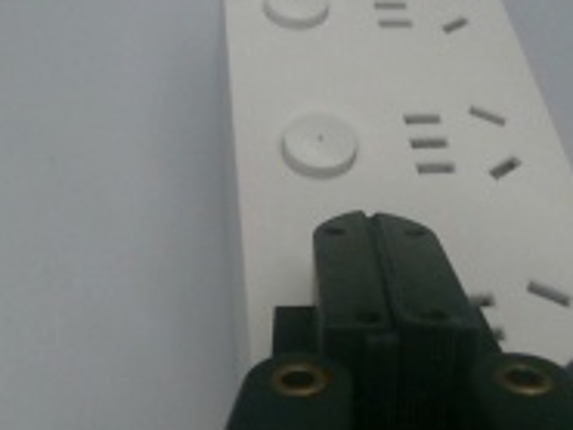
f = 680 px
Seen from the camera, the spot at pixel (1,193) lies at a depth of 159 mm.
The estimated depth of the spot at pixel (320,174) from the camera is 128 mm.
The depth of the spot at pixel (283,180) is 128 mm.
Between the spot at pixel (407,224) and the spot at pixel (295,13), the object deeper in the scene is the spot at pixel (295,13).
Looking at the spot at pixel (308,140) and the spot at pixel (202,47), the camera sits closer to the spot at pixel (308,140).
